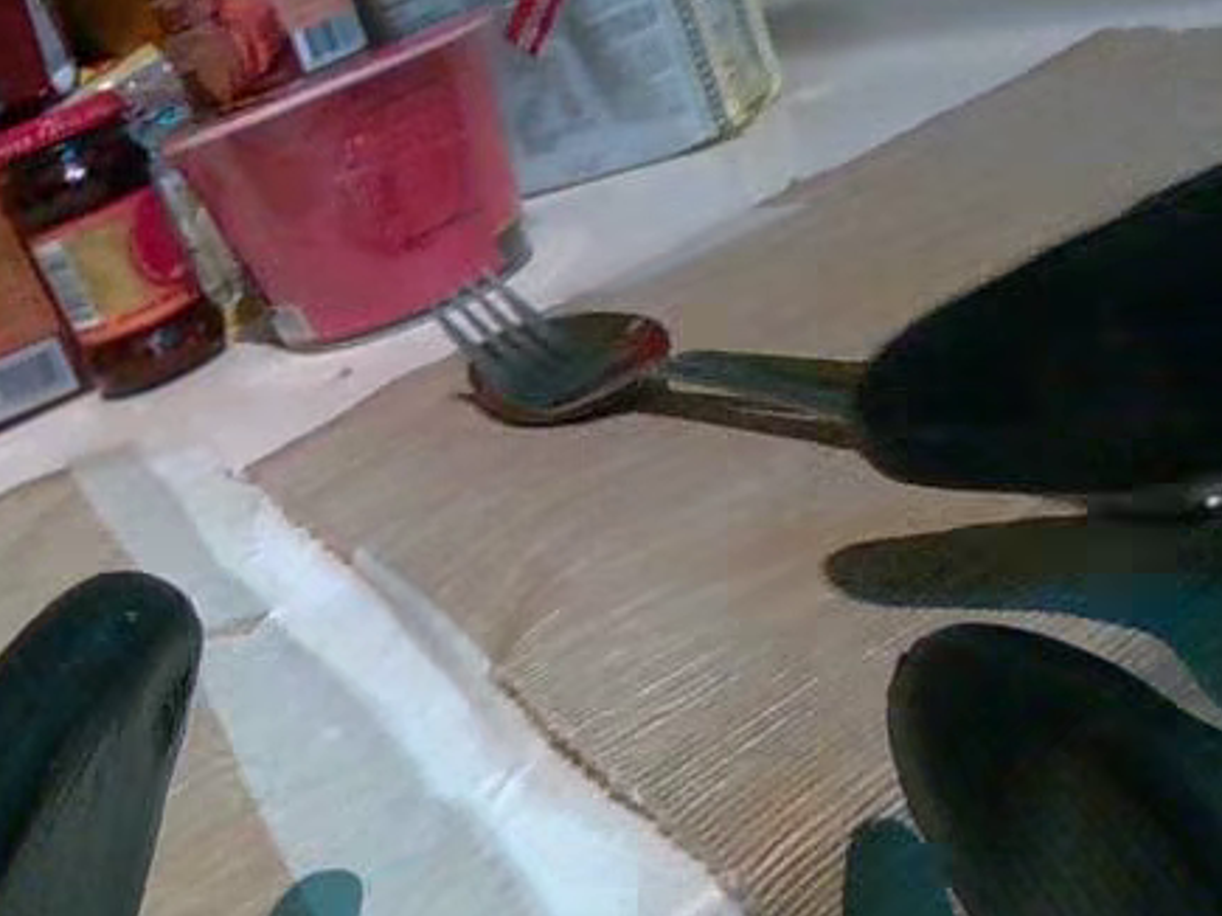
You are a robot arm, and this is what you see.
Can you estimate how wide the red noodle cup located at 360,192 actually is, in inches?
4.0 inches
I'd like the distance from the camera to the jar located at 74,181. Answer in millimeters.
426 millimeters
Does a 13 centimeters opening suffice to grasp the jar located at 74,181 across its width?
Yes
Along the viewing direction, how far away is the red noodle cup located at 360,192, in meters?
0.375 meters
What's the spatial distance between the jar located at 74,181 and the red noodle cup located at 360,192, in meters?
0.125 meters
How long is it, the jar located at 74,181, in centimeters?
10.5 centimeters
